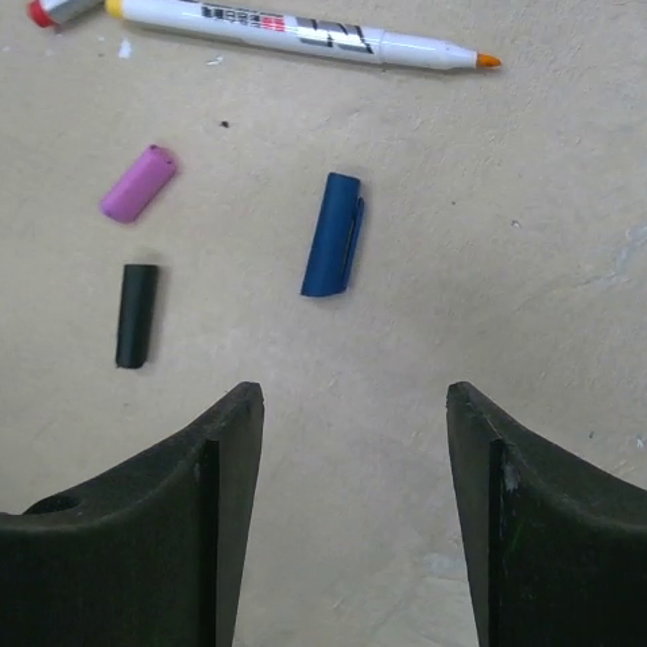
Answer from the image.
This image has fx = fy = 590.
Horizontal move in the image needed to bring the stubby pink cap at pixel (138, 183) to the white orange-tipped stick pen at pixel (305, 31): right.
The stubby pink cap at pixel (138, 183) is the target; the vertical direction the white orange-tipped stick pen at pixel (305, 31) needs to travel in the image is down.
